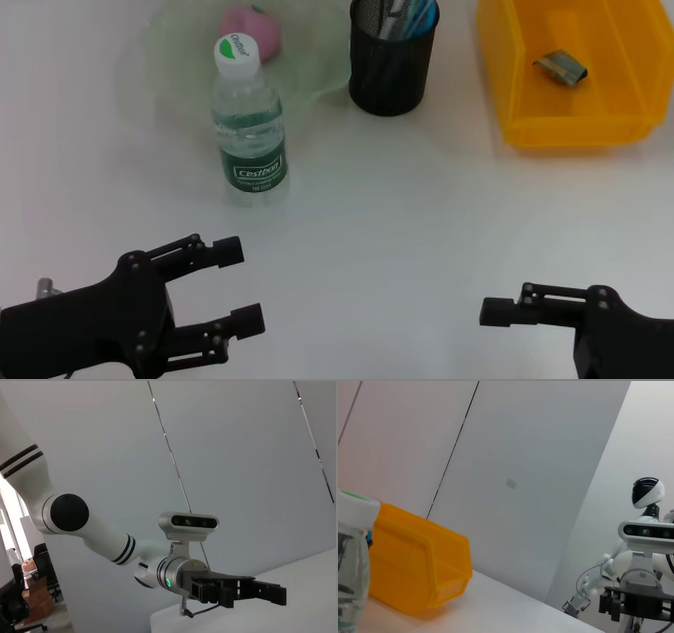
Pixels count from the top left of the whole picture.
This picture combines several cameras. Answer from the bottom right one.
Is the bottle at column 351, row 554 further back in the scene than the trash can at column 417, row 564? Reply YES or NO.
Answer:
NO
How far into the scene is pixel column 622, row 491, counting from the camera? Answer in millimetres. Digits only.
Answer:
2336
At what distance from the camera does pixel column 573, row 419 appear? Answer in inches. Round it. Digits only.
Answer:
34
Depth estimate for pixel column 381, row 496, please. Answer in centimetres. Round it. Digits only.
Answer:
70
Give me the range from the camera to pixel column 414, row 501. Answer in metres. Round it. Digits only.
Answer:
0.84
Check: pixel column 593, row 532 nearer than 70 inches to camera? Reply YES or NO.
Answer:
NO
